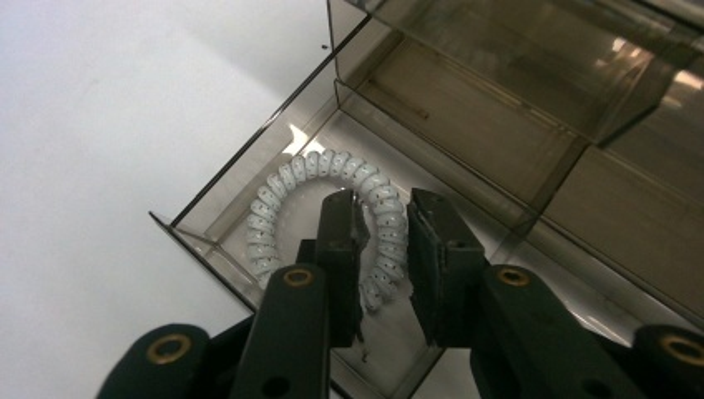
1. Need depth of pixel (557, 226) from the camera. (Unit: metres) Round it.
Approx. 0.12 m.
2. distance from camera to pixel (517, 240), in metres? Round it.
Approx. 0.12 m.
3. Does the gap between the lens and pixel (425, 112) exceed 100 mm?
Yes.
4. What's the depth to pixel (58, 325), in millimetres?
Approx. 115 mm.
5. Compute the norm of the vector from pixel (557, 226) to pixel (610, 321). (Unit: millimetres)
Approx. 32 mm.
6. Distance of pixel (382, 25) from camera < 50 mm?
No.
